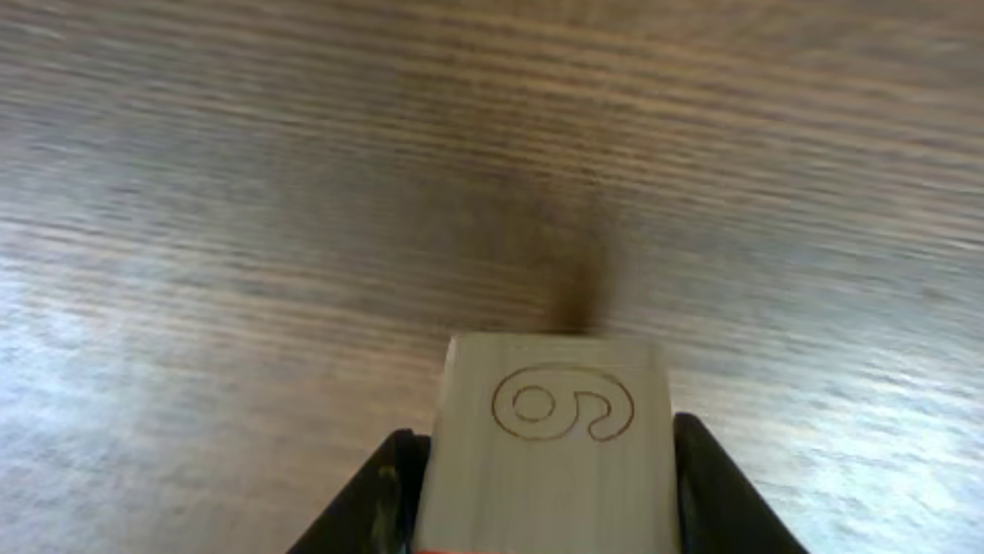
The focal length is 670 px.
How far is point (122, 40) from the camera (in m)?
0.107
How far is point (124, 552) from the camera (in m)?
0.142
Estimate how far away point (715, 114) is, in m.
0.105
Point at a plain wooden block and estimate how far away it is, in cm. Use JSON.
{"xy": [548, 515], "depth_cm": 7.2}
